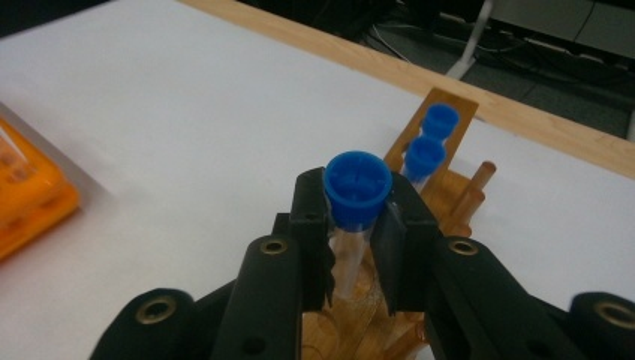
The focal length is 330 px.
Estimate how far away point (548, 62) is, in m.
1.690
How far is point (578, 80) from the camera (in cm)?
159.9
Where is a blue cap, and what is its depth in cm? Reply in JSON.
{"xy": [358, 177], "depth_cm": 10.2}
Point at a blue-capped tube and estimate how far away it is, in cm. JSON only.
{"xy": [424, 159], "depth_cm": 14.7}
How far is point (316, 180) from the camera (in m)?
0.097
